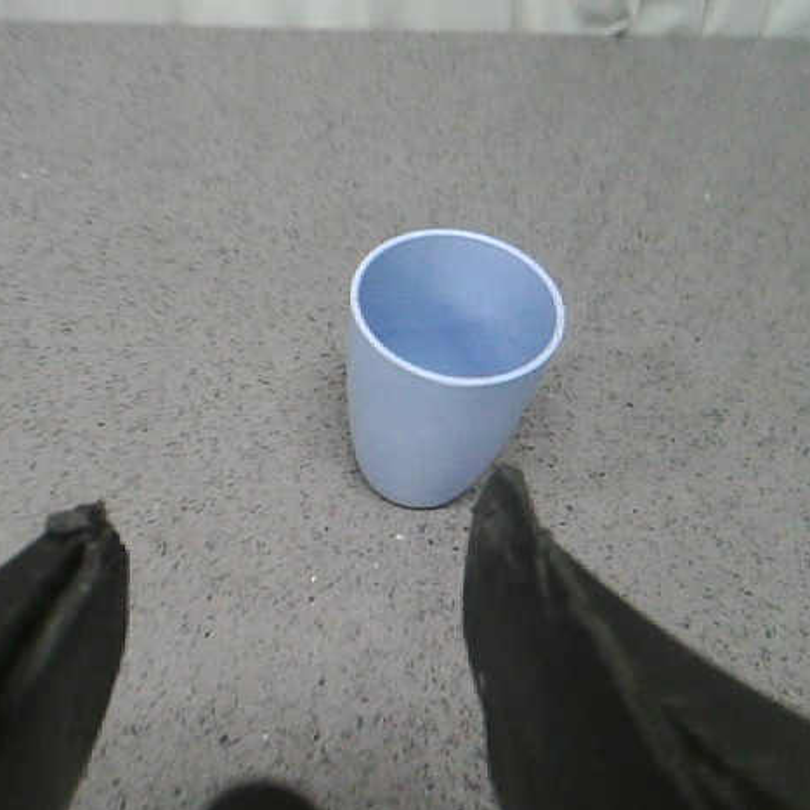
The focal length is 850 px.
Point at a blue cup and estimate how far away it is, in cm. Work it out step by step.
Position in the image: (458, 316)
Opposite edges: (448, 500), (461, 231)
Span in the image = √((461 - 448)² + (500 - 231)²) = 269 px
Physical span ≈ 11.4 cm
Depth = focal length × physical span / span in the image = 850 × 11.4 / 269 = 36.0 cm
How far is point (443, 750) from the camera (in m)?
0.313
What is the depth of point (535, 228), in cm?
50.6
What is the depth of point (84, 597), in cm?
9.3
